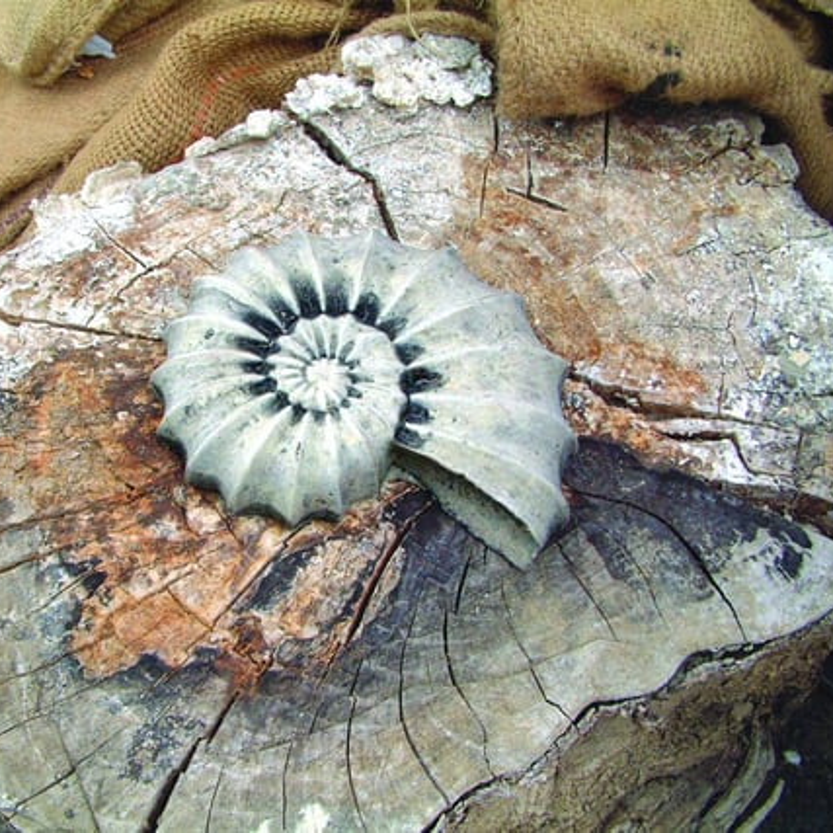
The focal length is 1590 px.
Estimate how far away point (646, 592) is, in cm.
125.9
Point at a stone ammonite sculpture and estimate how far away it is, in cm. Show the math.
Location: (367, 389)
Edges: (168, 342), (574, 443)
Size in pixels = √((574 − 168)² + (443 − 342)²) = 418 px
Real size ≈ 34.0 cm
Distance from the camera = focal length × real size ÷ size in pixels = 1590 × 34.0 ÷ 418 = 129.3 cm
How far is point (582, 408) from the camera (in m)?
1.337
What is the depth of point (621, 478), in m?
1.301
